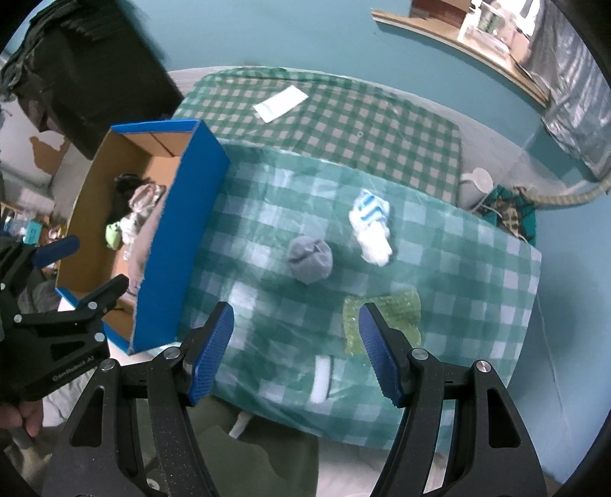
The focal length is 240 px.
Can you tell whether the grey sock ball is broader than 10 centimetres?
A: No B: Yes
A
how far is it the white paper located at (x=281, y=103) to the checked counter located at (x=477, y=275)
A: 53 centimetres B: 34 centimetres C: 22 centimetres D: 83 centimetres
D
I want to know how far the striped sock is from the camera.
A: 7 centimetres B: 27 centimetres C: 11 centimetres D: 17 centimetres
B
